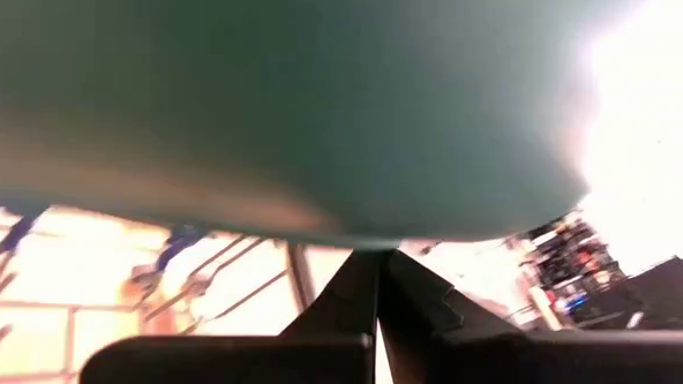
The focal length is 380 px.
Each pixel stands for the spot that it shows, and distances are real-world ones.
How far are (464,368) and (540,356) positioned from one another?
0.014m

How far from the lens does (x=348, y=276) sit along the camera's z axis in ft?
0.260

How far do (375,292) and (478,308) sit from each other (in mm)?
19

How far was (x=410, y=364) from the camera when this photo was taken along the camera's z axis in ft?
0.225

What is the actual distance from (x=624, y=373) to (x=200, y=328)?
0.376 meters

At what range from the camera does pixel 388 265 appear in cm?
8.7

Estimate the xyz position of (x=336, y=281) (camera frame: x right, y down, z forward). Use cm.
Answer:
(-0.1, 1.8, 7.7)

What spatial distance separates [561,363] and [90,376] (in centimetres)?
4.5

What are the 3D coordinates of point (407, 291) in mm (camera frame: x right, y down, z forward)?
(13, 19, 73)

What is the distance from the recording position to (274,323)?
435 millimetres

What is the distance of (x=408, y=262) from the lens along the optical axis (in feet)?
0.288

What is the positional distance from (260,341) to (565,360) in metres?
0.029

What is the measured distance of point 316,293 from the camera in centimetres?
50.8

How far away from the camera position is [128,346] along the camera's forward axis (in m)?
0.034

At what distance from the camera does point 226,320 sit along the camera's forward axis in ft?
1.261

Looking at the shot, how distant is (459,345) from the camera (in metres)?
0.050

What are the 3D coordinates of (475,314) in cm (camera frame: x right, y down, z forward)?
(2.3, 2.1, 6.4)
